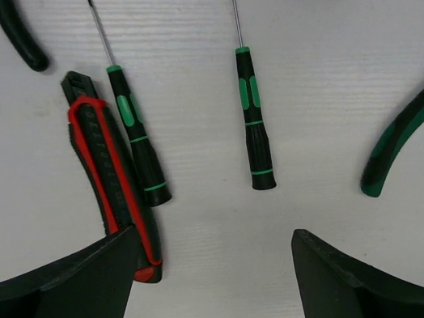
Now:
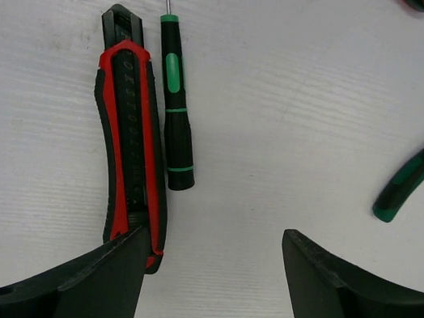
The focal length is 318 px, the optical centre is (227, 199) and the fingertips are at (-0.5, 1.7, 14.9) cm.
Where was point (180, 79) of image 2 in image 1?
[133, 114]
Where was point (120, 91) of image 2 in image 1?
[89, 136]
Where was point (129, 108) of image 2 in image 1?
[100, 148]
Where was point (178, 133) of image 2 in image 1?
[143, 158]
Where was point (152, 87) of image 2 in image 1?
[114, 126]
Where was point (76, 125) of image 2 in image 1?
[66, 170]
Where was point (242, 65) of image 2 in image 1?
[187, 87]
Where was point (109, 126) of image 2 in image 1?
[87, 165]
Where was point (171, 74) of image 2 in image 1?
[124, 111]
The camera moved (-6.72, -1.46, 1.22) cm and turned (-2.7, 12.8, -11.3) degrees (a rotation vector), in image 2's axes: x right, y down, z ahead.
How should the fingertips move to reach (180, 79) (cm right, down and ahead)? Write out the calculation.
Match in image 1: (133, 114)
Lens distortion: small
Corrected for the turn = (133, 114) rotated by (2.7, -12.8, 11.3) degrees = (70, 63)
Shift in x = 70 − 180 = -110 px
Pixels from centre = 70 − 227 = -157 px
Depth = (focal length × move right − pixels from centre × move ahead) / shift = (318 × (-6.72) − (-157) × 1.22) / (-110) = (-2136.96 − (-191.54)) / (-110) = -1945.42 / (-110) = 17.7 cm
Right of the camera = (x − centre x) × depth / focal length = (180 − 227) × 17.7 / 318 = -2.6 cm
Down from the camera = (y − centre y) × depth / focal length = (79 − 199) × 17.7 / 318 = -6.7 cm
From the fingertips = (right, down, depth) − fingertips = (-2.6, -6.7, 17.7) − (-0.5, 1.7, 14.9) = (-2.1, -8.4, 2.8) cm
If I closed now, would that point be between the fingertips? no
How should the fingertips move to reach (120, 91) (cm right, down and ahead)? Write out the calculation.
Match in image 1: (89, 136)
Lens distortion: small
Corrected for the turn = (89, 136) rotated by (2.7, -12.8, 11.3) degrees = (12, 73)
Shift in x = 12 − 120 = -108 px
Pixels from centre = 12 − 227 = -215 px
Depth = (focal length × move right − pixels from centre × move ahead) / shift = (318 × (-6.72) − (-215) × 1.22) / (-108) = (-2136.96 − (-262.3)) / (-108) = -1874.66 / (-108) = 17.4 cm
Right of the camera = (x − centre x) × depth / focal length = (120 − 227) × 17.4 / 318 = -5.9 cm
Down from the camera = (y − centre y) × depth / focal length = (91 − 199) × 17.4 / 318 = -5.9 cm
From the fingertips = (right, down, depth) − fingertips = (-5.9, -5.9, 17.4) − (-0.5, 1.7, 14.9) = (-5.4, -7.6, 2.5) cm
If I closed now, would that point be between the fingertips? no
